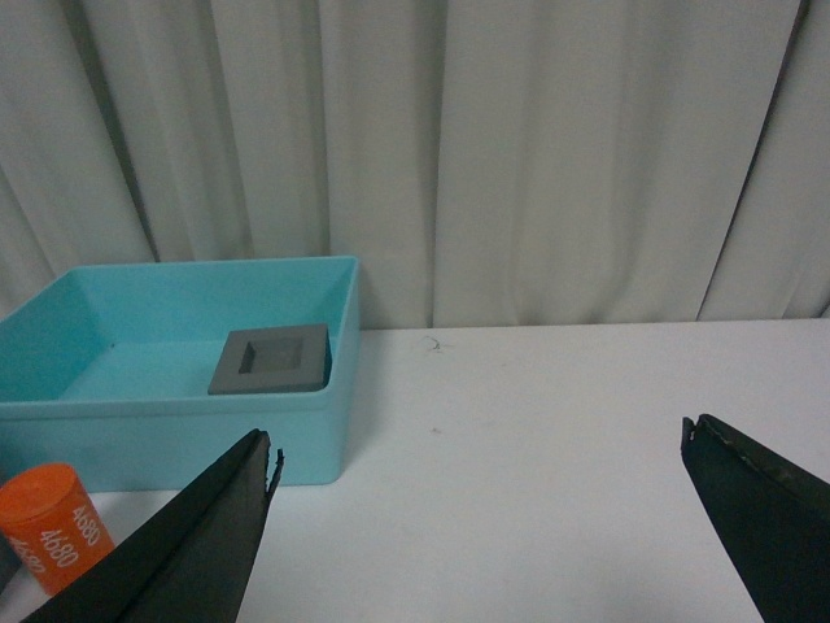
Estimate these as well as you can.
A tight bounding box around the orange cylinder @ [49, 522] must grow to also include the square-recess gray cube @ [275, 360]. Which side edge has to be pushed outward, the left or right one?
Right
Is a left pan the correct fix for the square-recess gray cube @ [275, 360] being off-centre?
Yes
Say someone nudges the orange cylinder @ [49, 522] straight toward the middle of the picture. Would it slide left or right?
Right
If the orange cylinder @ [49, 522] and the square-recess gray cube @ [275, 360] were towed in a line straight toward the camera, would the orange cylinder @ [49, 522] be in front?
Yes
